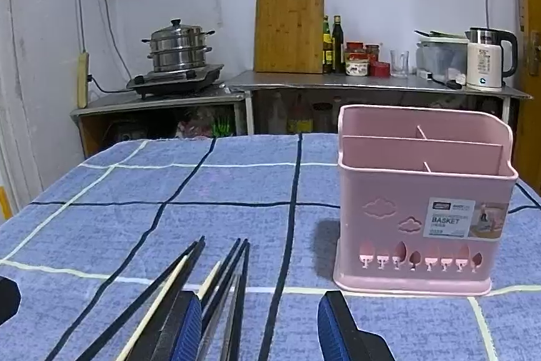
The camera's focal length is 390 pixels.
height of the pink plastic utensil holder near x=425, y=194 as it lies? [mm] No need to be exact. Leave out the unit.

125

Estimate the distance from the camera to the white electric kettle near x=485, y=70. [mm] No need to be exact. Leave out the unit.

1162

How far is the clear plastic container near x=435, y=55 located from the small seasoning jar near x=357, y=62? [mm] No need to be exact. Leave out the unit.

347

